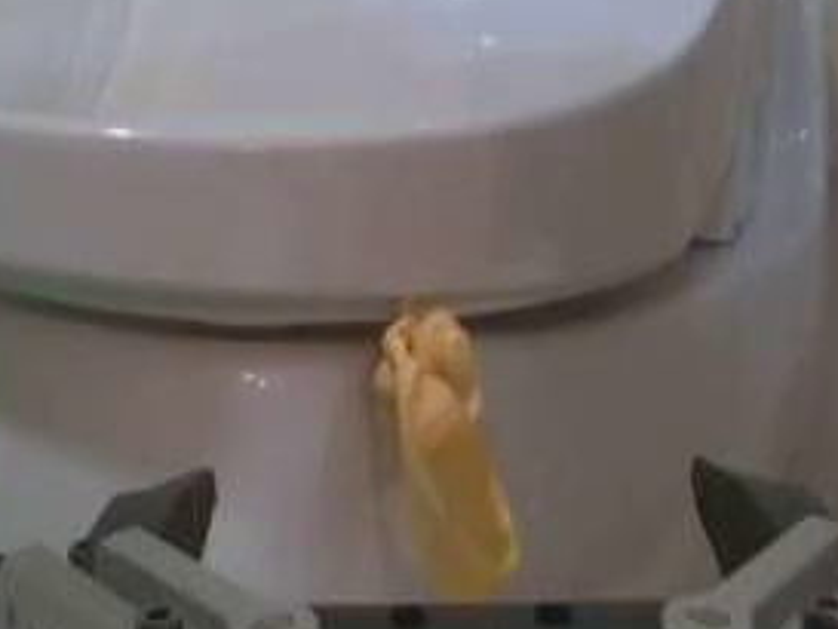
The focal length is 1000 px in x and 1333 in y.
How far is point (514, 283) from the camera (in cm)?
33.3
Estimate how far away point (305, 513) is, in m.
0.314
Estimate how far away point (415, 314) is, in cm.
31.9
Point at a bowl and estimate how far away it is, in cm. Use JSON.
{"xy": [293, 440], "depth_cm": 31.5}
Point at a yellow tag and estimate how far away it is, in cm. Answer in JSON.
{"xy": [443, 440], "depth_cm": 30.5}
